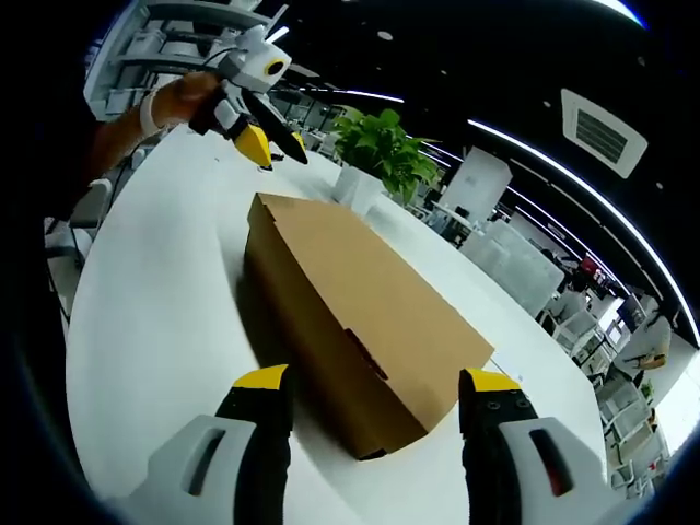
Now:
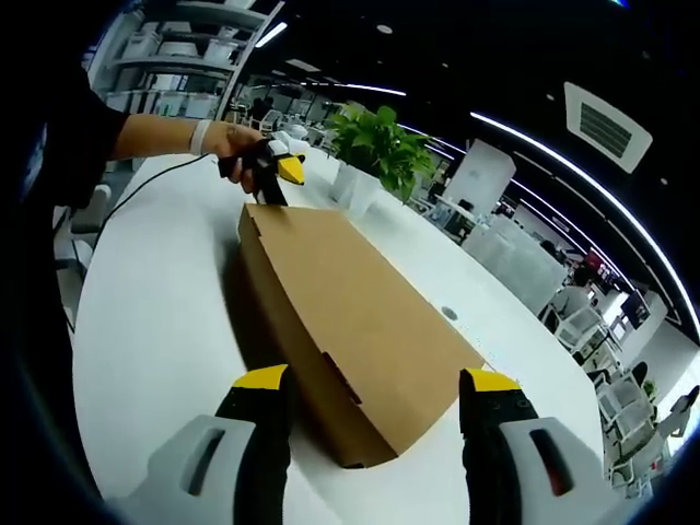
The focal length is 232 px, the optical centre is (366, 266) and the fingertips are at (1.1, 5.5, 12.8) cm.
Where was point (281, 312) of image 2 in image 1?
[299, 296]
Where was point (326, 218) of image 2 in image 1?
[336, 210]
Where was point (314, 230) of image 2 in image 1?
[326, 219]
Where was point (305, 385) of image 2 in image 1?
[321, 370]
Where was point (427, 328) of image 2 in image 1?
[441, 318]
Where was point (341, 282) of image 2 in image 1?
[357, 268]
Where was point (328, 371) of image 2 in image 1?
[351, 347]
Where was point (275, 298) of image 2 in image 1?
[291, 284]
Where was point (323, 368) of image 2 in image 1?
[345, 345]
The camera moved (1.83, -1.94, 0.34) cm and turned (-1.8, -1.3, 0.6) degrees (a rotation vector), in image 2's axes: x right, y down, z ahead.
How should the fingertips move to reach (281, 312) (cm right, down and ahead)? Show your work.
Same point in image 1: (299, 296)
Lens distortion: small
With the camera's turn undone = (299, 296) rotated by (1.8, 1.3, -0.6) degrees = (305, 289)
Disparity in x = 305 - 281 = 24 px
Pixels from centre = 305 - 366 = -61 px
Depth = (focal length * move right - pixels from centre * move ahead) / disparity = (232 * 1.83 - (-61) * 0.34) / 24 = (424.56 - (-20.74)) / 24 = 445.3 / 24 = 18.6 cm
Right of the camera ≈ -7.3 cm
Down from the camera ≈ 3.9 cm
From the fingertips = (right, down, depth) - fingertips = (-7.3, 3.9, 18.6) - (1.1, 5.5, 12.8) = (-8.4, -1.6, 5.8) cm
Between the fingers? no
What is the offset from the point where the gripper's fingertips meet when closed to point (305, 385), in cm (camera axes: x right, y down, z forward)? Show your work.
Same point in image 1: (321, 370)
Lens distortion: too large to triangulate
Depth by eye ≈ 16.0 cm
Right of the camera ≈ -4.8 cm
Down from the camera ≈ 9.4 cm
From the fingertips = (right, down, depth) - fingertips = (-4.8, 9.4, 16.0) - (1.1, 5.5, 12.8) = (-5.9, 3.9, 3.2) cm
Between the fingers? no
